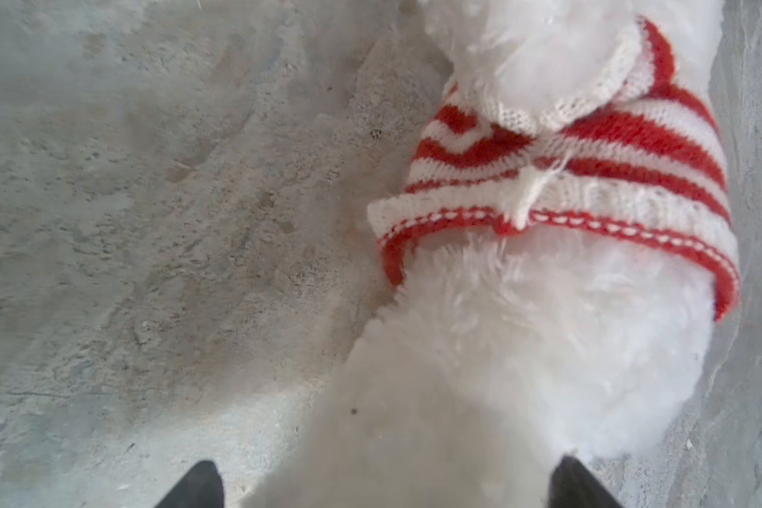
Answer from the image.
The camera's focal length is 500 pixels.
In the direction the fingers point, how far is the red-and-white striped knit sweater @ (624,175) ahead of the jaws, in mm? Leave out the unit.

53

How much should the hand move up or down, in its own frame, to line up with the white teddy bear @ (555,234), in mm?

23 up

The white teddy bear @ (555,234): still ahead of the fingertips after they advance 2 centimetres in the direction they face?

yes

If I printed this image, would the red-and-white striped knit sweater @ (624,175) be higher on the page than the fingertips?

yes

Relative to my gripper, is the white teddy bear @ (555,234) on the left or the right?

right

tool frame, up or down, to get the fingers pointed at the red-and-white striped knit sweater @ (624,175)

up

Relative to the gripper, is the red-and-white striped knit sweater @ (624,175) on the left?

no

